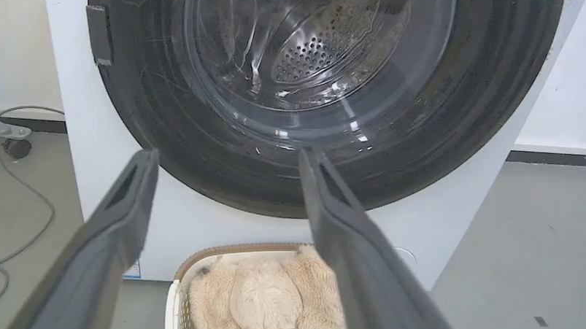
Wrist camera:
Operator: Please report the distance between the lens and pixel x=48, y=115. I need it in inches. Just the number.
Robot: 37.4
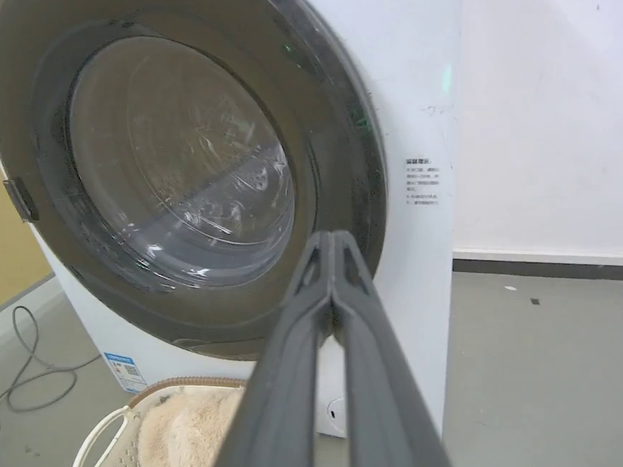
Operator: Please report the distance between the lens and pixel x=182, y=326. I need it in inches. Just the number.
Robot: 19.5
